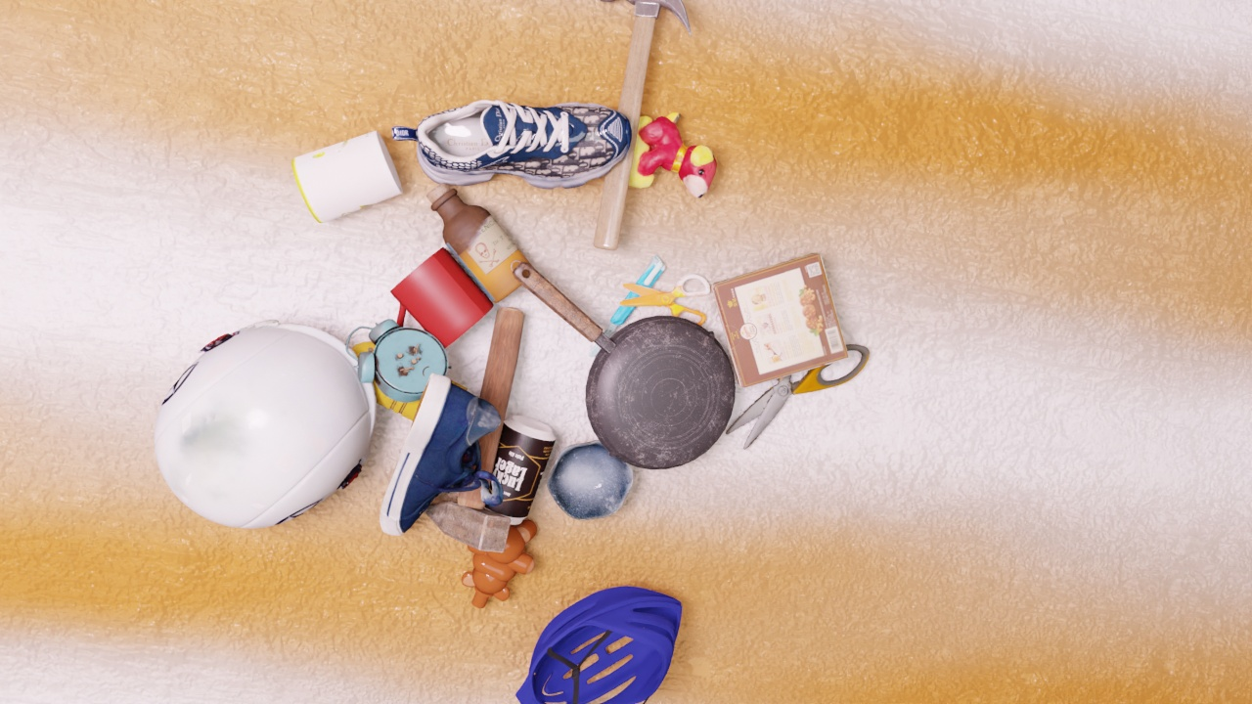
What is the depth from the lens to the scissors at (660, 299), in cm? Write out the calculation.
Edge pixels: (621, 301), (705, 322)
Real size across the line of sight: about 11.3 cm
Size in pixels = sqrt((705 - 621)^2 + (322 - 301)^2) = 87 px
Focal length: about 900 px
Depth = focal length * real size / size in pixels = 900 * 11.3 / 87 = 116.9 cm
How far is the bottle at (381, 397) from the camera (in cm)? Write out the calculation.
Edge pixels: (351, 346), (413, 419)
Real size across the line of sight: about 12.1 cm
Size in pixels = sqrt((413 - 351)^2 + (419 - 346)^2) = 96 px
Depth = focal length * real size / size in pixels = 900 * 12.1 / 96 = 113.4 cm
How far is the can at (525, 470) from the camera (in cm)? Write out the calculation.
Edge pixels: (543, 422), (510, 523)
Real size across the line of sight: about 13.8 cm
Size in pixels = sqrt((543 - 510)^2 + (523 - 422)^2) = 106 px
Depth = focal length * real size / size in pixels = 900 * 13.8 / 106 = 117.2 cm
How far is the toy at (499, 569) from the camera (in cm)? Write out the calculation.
Edge pixels: (463, 574), (535, 535)
Real size across the line of sight: about 10.9 cm
Size in pixels = sqrt((535 - 463)^2 + (574 - 535)^2) = 82 px
Depth = focal length * real size / size in pixels = 900 * 10.9 / 82 = 119.6 cm
